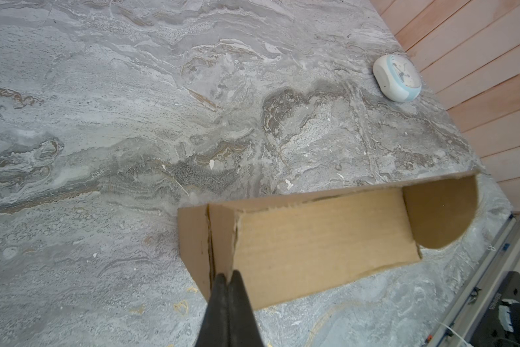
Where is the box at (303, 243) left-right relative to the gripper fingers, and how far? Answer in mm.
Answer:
45 to the right
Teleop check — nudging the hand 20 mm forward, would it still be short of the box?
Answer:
yes
